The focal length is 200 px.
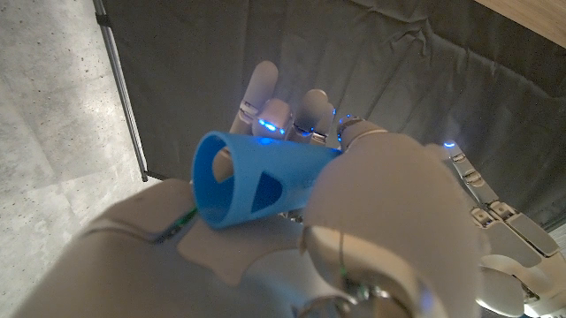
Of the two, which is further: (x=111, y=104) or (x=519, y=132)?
(x=111, y=104)

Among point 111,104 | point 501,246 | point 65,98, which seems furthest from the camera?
point 111,104

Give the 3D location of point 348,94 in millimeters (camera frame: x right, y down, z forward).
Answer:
(172, -181, 543)

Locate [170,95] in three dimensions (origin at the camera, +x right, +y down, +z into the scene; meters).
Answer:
(-0.376, -0.209, 0.635)

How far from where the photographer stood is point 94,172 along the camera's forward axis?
29.16 inches

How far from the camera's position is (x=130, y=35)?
547 millimetres

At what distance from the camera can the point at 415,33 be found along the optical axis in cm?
44.6

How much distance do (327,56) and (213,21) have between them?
0.979 feet

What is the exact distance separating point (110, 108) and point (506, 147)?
1294 mm

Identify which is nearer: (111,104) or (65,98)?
(65,98)

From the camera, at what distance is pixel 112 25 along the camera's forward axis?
53.7cm

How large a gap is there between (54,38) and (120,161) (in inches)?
18.83

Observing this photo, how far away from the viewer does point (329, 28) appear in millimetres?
465

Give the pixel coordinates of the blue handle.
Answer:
(257, 180)

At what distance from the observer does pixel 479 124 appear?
0.536 metres

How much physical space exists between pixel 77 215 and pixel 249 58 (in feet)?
2.709

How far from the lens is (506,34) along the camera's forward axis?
427 mm

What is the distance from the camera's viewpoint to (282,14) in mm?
464
